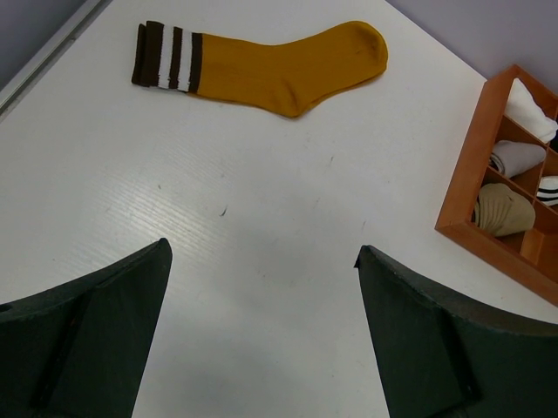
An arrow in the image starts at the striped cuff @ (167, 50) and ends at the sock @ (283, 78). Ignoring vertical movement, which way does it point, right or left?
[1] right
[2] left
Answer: 1
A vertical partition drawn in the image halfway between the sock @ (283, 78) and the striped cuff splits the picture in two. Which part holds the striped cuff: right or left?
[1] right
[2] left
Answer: 2
